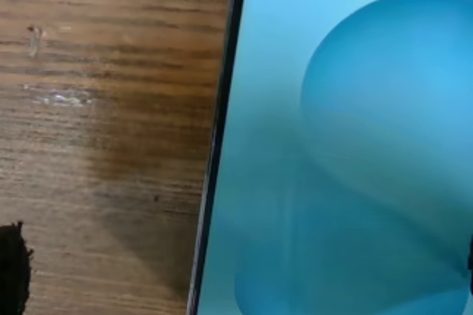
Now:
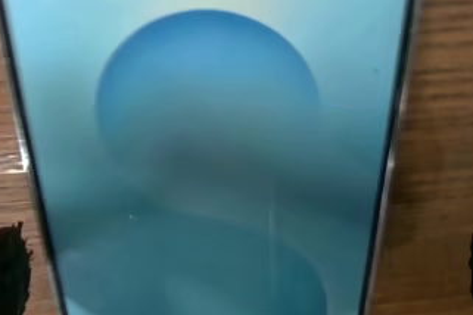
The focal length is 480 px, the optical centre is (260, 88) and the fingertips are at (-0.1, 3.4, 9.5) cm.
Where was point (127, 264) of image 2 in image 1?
[279, 238]
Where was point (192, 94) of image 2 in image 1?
[403, 78]
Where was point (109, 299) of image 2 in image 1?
[250, 271]
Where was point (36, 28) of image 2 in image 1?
out of view
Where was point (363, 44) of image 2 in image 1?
out of view
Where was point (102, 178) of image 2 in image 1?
[283, 150]
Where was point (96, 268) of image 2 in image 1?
[246, 236]
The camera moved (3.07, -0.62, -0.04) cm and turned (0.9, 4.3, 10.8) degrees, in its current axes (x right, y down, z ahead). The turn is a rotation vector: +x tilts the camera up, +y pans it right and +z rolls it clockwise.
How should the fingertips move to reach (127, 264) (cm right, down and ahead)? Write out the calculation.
Match in image 1: (279, 238)
Lens distortion: small
Without the rotation = (279, 238) rotated by (-0.9, -4.3, -10.8) degrees = (272, 243)
Parallax in x = 272 - 127 = 145 px
Pixels from centre = 272 - 260 = 12 px
Depth = (focal length * move right - pixels from centre * move ahead) / parallax = (480 * 3.07 - 12 * (-0.04)) / 145 = (1473.6 - (-0.48)) / 145 = 1474.08 / 145 = 10.2 cm
Right of the camera = (x - centre x) * depth / focal length = (127 - 260) * 10.2 / 480 = -2.8 cm
Down from the camera = (y - centre y) * depth / focal length = (264 - 88) * 10.2 / 480 = 3.7 cm
Offset = (right, down, depth) - fingertips = (-2.8, 3.7, 10.2) - (-0.1, 3.4, 9.5) = (-2.7, 0.3, 0.7) cm
Between the fingers? maybe
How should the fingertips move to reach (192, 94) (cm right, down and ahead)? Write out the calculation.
Match in image 1: (403, 78)
Lens distortion: small
Without the rotation = (403, 78) rotated by (-0.9, -4.3, -10.8) degrees = (361, 63)
Parallax in x = 361 - 192 = 169 px
Pixels from centre = 361 - 260 = 101 px
Depth = (focal length * move right - pixels from centre * move ahead) / parallax = (480 * 3.07 - 101 * (-0.04)) / 169 = (1473.6 - (-4.04)) / 169 = 1477.64 / 169 = 8.7 cm
Right of the camera = (x - centre x) * depth / focal length = (192 - 260) * 8.7 / 480 = -1.2 cm
Down from the camera = (y - centre y) * depth / focal length = (94 - 88) * 8.7 / 480 = 0.1 cm
Offset = (right, down, depth) - fingertips = (-1.2, 0.1, 8.7) - (-0.1, 3.4, 9.5) = (-1.1, -3.3, -0.8) cm
Between the fingers? no
